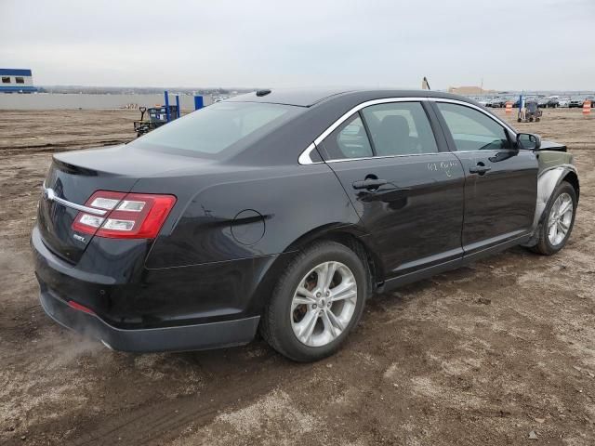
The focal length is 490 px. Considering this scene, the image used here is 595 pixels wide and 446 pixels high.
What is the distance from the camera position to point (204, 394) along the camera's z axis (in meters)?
2.71

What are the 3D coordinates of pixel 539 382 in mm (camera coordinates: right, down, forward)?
(1395, 918, 2840)

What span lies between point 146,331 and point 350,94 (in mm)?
1973

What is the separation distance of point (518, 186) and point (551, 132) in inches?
750

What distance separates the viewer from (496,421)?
250cm

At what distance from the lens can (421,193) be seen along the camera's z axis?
3406 mm

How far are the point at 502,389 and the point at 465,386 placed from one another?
0.20m

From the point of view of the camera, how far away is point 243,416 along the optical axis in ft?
8.30

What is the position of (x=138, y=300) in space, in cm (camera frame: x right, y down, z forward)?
(-76, 37, 237)

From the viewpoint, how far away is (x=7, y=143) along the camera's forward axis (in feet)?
50.7

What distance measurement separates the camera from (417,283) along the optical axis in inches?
169

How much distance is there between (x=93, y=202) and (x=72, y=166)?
369 mm

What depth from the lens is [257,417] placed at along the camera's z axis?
2.52 m

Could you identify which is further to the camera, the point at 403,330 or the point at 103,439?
the point at 403,330

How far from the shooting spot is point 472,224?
3.90 m

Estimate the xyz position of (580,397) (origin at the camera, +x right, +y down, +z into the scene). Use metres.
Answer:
(1.55, 0.95, 2.70)

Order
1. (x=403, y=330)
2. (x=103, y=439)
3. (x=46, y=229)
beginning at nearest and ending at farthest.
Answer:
(x=103, y=439) → (x=46, y=229) → (x=403, y=330)

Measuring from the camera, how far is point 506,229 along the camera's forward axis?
14.1ft

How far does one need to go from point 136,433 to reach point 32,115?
1417 inches

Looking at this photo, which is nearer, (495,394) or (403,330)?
(495,394)

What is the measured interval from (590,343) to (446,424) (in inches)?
57.8

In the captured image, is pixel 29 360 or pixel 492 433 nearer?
pixel 492 433

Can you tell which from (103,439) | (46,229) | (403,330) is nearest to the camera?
(103,439)
